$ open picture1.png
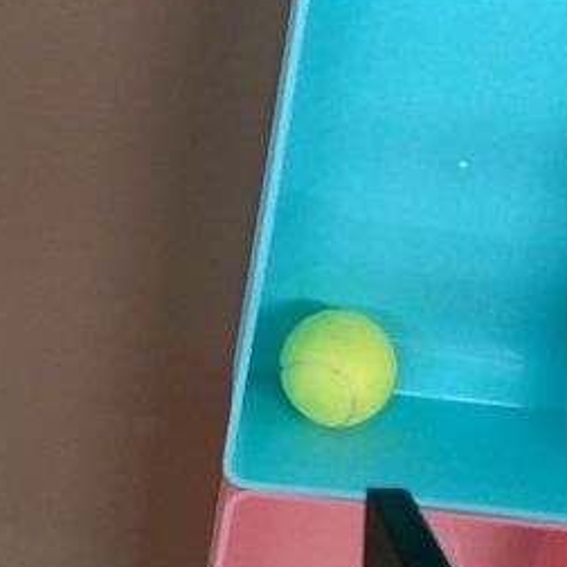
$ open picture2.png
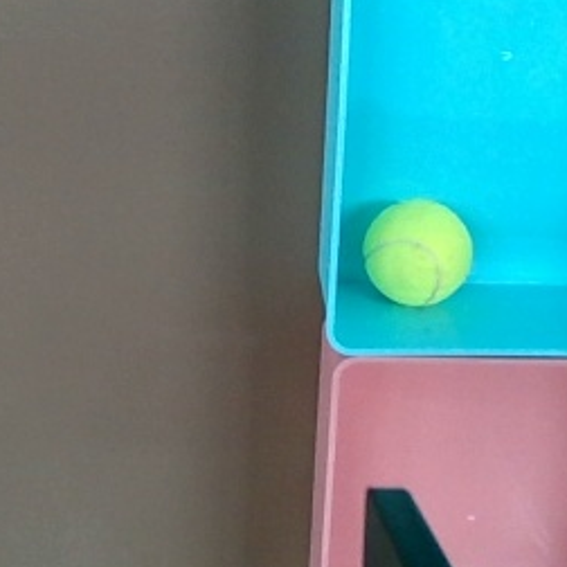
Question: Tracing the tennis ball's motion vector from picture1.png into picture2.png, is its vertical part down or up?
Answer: up

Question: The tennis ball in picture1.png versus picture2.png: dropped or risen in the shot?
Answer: dropped

